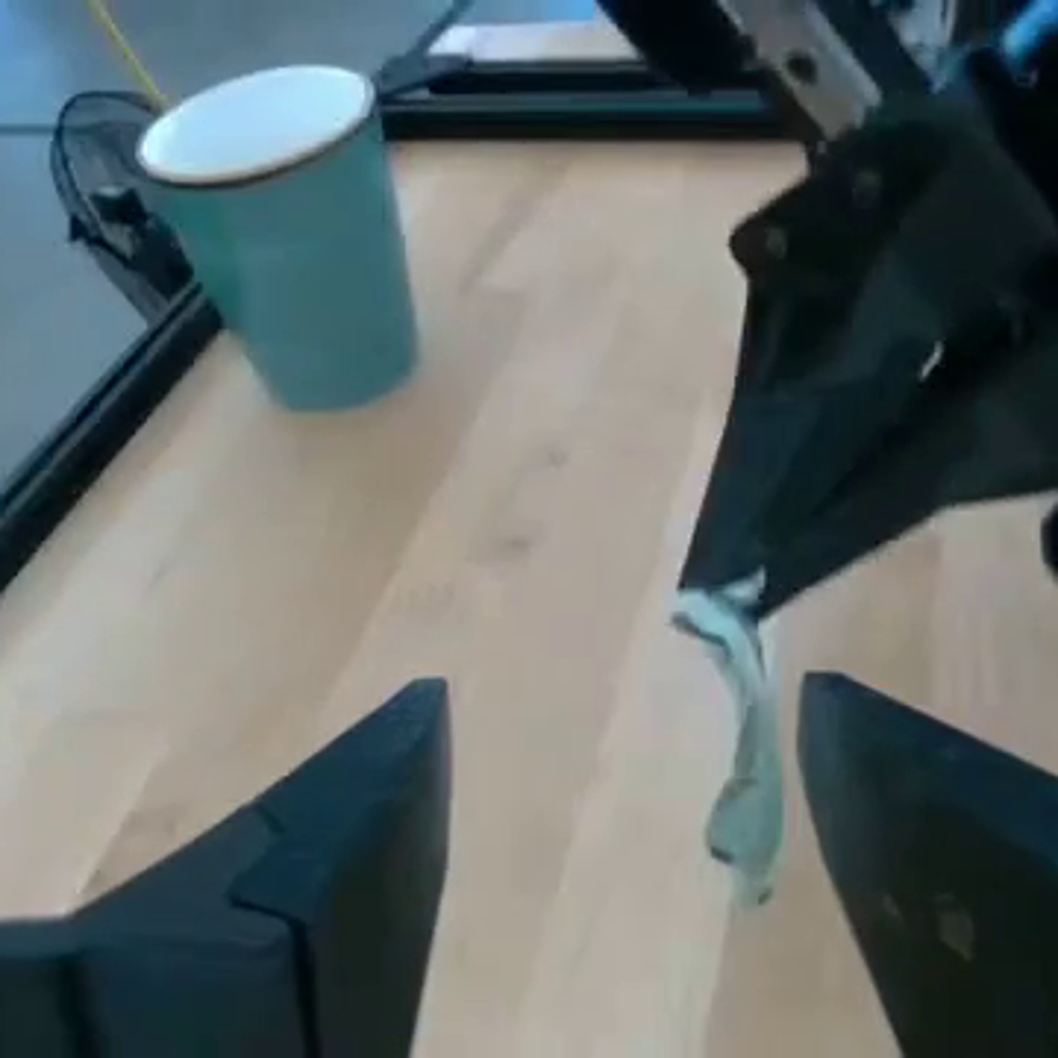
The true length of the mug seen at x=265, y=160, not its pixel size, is 134 millimeters.
